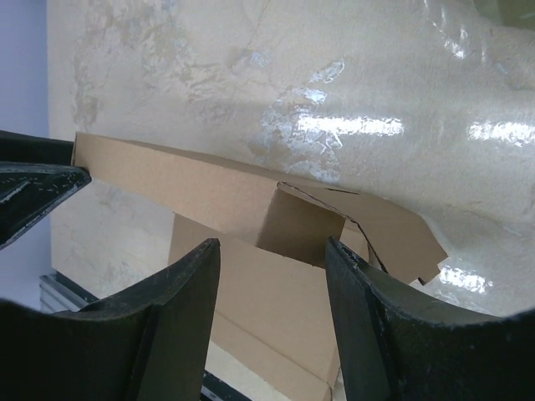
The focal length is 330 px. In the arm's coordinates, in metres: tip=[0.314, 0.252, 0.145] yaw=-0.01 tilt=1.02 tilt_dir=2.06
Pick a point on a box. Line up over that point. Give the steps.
Box: at (272, 219)
Spot straight below the gripper: (271, 245)
Gap right in the picture ≈ 0.008 m
Gap up in the picture ≈ 0.013 m
Picture right, in the arm's axes = (cos(yaw), sin(yaw)) = (cos(-0.01), sin(-0.01)) = (1.000, -0.010)
Picture up, in the arm's axes = (-sin(yaw), cos(yaw)) = (0.010, 1.000)
Move = gap right × picture right + gap up × picture up = 0.008 × (1.000, -0.010) + 0.013 × (0.010, 1.000) = (0.008, 0.013) m
Target = tip + move = (0.314, 0.252) + (0.008, 0.013) = (0.322, 0.265) m
Length of the move = √(0.008² + 0.013²) = 0.015 m
Lined up already (within 0.02 m)? 0.015 < 0.02, so yes
